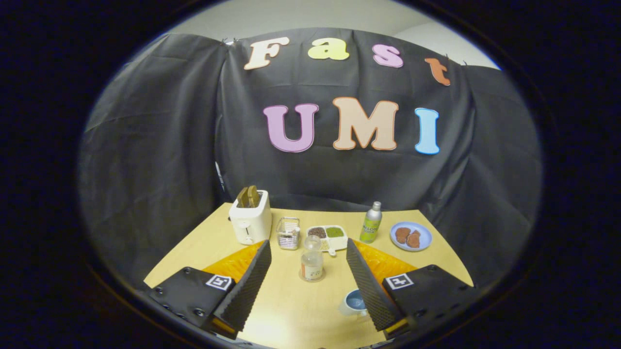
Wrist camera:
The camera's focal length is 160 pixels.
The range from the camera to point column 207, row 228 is fifty-seven centimetres.
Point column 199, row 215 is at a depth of sixty-nine centimetres.
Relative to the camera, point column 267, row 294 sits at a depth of thirty-one centimetres.
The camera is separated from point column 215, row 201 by eighty-one centimetres.
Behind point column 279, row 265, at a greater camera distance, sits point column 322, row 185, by forty-six centimetres.
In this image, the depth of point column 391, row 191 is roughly eighty-six centimetres.
